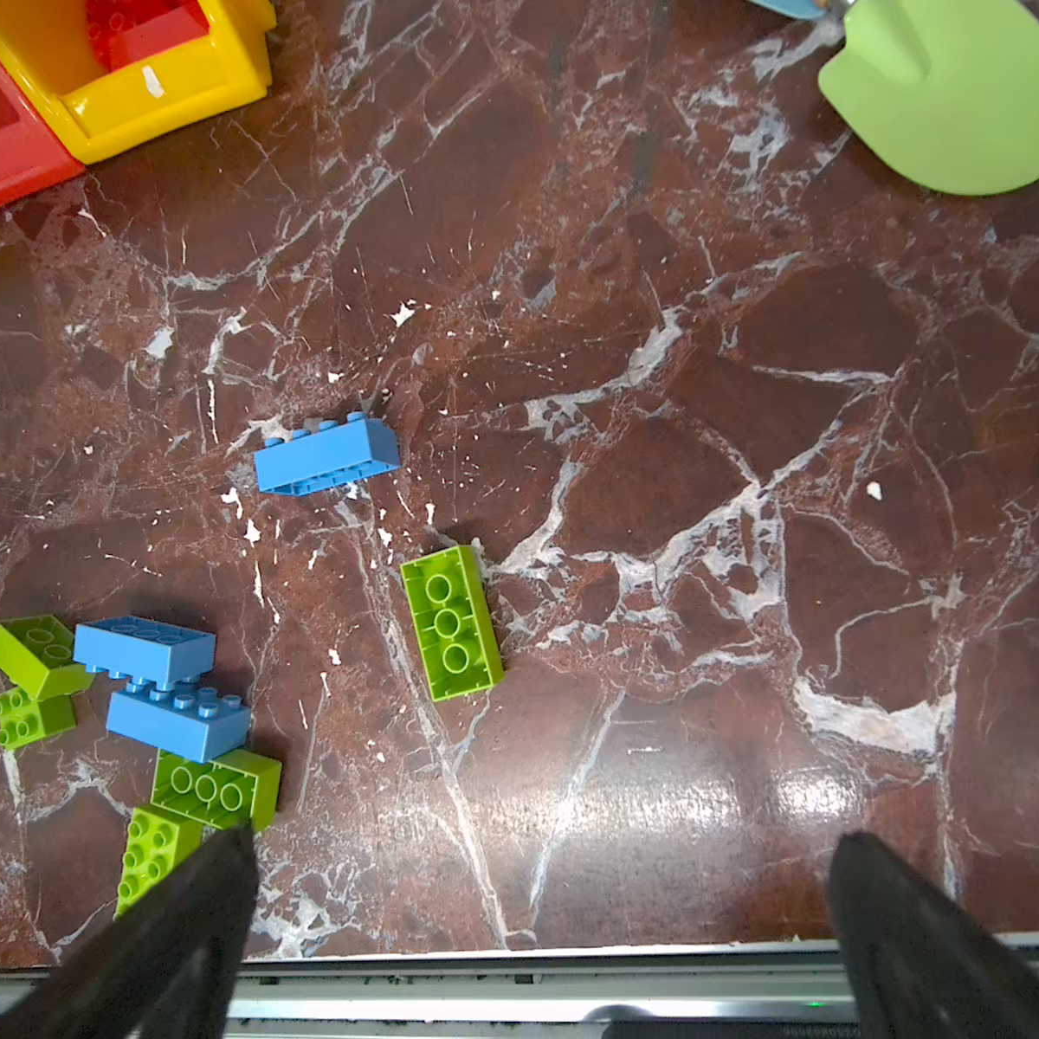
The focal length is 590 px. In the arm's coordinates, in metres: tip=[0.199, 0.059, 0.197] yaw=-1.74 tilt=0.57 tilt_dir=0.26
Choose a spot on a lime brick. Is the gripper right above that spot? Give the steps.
Lime brick: pixel (451, 622)
Going straight down, the gripper lands at: (630, 653)
Gap right in the picture: about -0.084 m
Gap up in the picture: about 0.013 m
Picture right, in the arm's axes = (cos(yaw), sin(yaw)) = (cos(-1.74), sin(-1.74)) = (-0.168, -0.986)
Picture up, in the arm's axes = (-sin(yaw), cos(yaw)) = (0.986, -0.168)
Move = gap right * picture right + gap up * picture up = -0.084 * (-0.168, -0.986) + 0.013 * (0.986, -0.168) = (0.027, 0.081) m
Goal = tip + move = (0.199, 0.059) + (0.027, 0.081) = (0.226, 0.140) m
Distance to move = sqrt(0.027^2 + 0.081^2) = 0.085 m
Lined up (within 0.02 m)? 0.085 >= 0.02, so no
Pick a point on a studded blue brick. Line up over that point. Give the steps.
Studded blue brick: pixel (325, 455)
Going straight down, the gripper lands at: (630, 653)
Gap right in the picture: about -0.142 m
Gap up in the picture: about 0.089 m
Picture right, in the arm's axes = (cos(yaw), sin(yaw)) = (cos(-1.74), sin(-1.74)) = (-0.168, -0.986)
Picture up, in the arm's axes = (-sin(yaw), cos(yaw)) = (0.986, -0.168)
Move = gap right * picture right + gap up * picture up = -0.142 * (-0.168, -0.986) + 0.089 * (0.986, -0.168) = (0.112, 0.125) m
Goal = tip + move = (0.199, 0.059) + (0.112, 0.125) = (0.311, 0.184) m
Distance to move = sqrt(0.112^2 + 0.125^2) = 0.168 m
Already lined up (within 0.02 m)? 0.168 >= 0.02, so no
